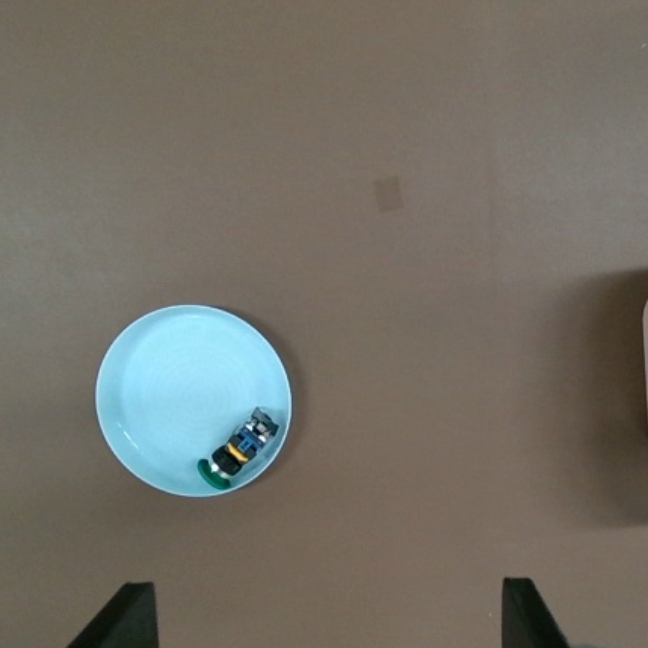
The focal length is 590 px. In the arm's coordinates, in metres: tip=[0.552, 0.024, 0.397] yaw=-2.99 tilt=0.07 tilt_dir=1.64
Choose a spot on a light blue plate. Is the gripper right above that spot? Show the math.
Light blue plate: at (189, 370)
Where the gripper would land: (362, 367)
Error right in the image ≈ -0.166 m
Error up in the image ≈ -0.001 m
Image right, in the arm's axes = (cos(yaw), sin(yaw)) = (cos(-2.99), sin(-2.99)) = (-0.989, -0.151)
Image up, in the arm's axes = (-sin(yaw), cos(yaw)) = (0.151, -0.989)
Move = error right × image right + error up × image up = -0.166 × (-0.989, -0.151) + (-0.001) × (0.151, -0.989) = (0.164, 0.026) m
New position = tip + move = (0.552, 0.024) + (0.164, 0.026) = (0.716, 0.050) m
Length of the move = √(0.164² + 0.026²) = 0.166 m
Lined up (within 0.02 m)? 0.166 ≥ 0.02, so no
